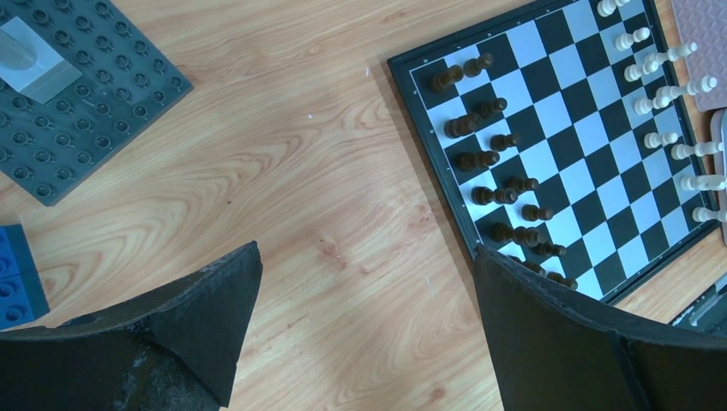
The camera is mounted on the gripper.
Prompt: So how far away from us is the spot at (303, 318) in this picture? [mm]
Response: about 310 mm

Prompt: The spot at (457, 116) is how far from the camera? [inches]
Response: about 12.8 in

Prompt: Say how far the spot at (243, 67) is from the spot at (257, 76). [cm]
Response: about 1.2 cm

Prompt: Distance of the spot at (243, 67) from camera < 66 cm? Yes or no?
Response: yes

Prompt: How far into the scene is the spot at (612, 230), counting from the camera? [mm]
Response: about 383 mm

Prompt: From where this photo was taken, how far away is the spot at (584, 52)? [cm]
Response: about 36.6 cm

